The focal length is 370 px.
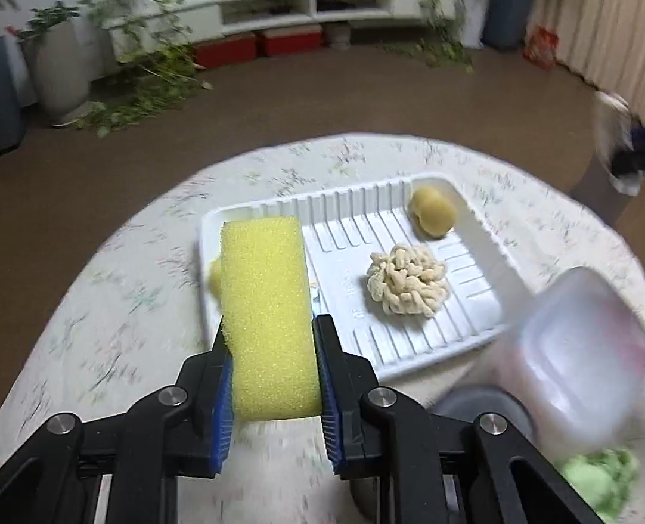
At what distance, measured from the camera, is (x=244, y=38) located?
1.590 metres

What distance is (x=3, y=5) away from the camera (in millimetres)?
845

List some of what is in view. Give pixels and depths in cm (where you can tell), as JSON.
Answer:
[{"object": "white ribbed tray", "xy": [426, 347]}, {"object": "translucent plastic container", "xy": [582, 352]}, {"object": "yellow sponge", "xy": [267, 305], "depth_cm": 10.0}, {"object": "small yellow ball", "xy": [433, 209], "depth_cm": 35.4}, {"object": "beige noodle-like scrubber", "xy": [405, 282], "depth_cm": 29.0}]

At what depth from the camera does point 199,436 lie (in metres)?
0.068

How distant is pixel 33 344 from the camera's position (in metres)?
0.729

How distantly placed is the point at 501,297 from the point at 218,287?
0.256 m

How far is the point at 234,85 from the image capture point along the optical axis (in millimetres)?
1524

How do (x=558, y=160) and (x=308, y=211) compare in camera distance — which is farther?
(x=558, y=160)

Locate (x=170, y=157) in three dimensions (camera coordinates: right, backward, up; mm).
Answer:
(-536, -1193, 372)

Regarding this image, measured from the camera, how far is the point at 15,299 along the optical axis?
31.42 inches

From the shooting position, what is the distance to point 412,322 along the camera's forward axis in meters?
0.308

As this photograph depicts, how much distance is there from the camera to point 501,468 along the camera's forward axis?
0.186ft

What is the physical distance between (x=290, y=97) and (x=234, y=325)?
1547 mm

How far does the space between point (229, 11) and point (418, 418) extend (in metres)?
2.005

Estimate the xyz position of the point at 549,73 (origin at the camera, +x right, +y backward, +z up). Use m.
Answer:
(1.709, -2.036, 1.296)

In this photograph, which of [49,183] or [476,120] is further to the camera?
[476,120]

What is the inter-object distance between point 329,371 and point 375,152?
1.346ft

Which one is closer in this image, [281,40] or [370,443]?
[370,443]
